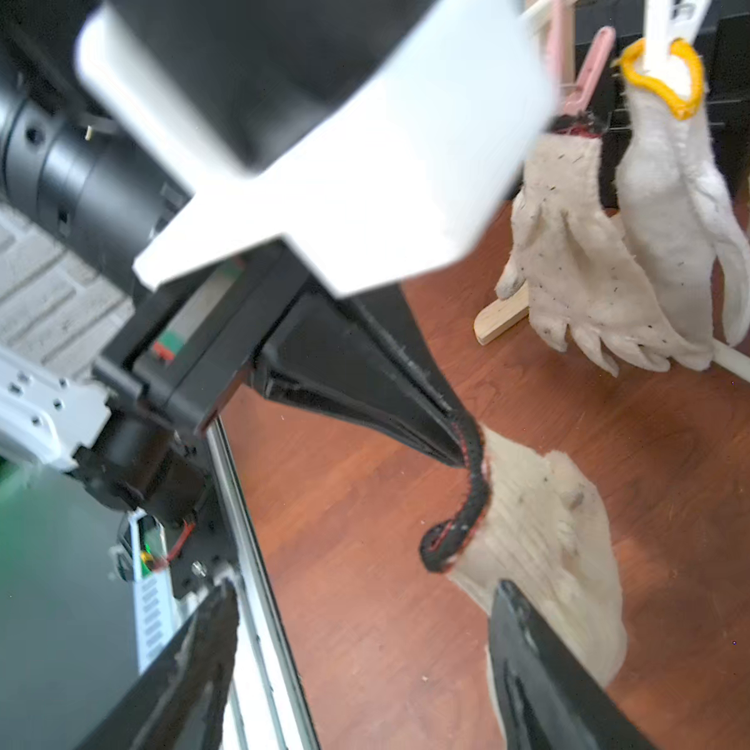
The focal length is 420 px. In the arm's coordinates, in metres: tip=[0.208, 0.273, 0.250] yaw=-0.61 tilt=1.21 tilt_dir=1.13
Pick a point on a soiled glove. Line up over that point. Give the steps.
Soiled glove: at (675, 201)
Where the gripper would land: (518, 705)
Error right in the picture ≈ 0.159 m
Error up in the picture ≈ 0.210 m
Picture right, in the arm's axes = (cos(yaw), sin(yaw)) = (cos(-0.61), sin(-0.61)) = (0.820, -0.573)
Picture up, in the arm's axes = (-sin(yaw), cos(yaw)) = (0.573, 0.820)
Move = error right × picture right + error up × picture up = 0.159 × (0.820, -0.573) + 0.210 × (0.573, 0.820) = (0.251, 0.081) m
Goal = tip + move = (0.208, 0.273) + (0.251, 0.081) = (0.459, 0.354) m
Length of the move = √(0.251² + 0.081²) = 0.264 m
Lined up already (within 0.02 m)? 0.264 ≥ 0.02, so no
